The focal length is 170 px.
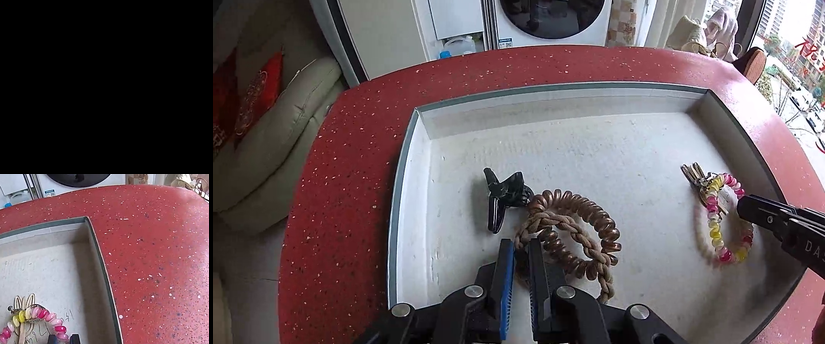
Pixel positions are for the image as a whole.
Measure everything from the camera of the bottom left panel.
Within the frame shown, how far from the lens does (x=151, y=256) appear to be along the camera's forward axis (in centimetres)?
19.0

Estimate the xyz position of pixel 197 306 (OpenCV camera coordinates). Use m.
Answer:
(0.101, 0.041, 0.149)

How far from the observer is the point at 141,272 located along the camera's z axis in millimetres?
174

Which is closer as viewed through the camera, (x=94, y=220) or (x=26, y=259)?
(x=26, y=259)

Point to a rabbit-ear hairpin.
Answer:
(23,309)

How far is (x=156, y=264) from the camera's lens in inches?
7.17

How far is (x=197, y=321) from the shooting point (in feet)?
0.45

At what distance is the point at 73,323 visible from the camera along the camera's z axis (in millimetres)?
128

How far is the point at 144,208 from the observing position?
0.26m

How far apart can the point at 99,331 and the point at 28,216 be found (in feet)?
0.73

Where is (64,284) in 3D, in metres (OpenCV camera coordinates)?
(-0.039, 0.024, 0.156)

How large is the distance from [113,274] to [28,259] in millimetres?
100

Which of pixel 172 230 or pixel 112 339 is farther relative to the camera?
pixel 172 230

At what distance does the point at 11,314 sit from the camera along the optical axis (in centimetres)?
13.1

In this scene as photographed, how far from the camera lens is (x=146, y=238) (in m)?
0.21

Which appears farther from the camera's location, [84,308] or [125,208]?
[125,208]

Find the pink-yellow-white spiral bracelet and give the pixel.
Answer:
(5, 338)

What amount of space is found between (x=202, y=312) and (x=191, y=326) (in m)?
0.02

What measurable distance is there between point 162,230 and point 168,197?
0.12 m
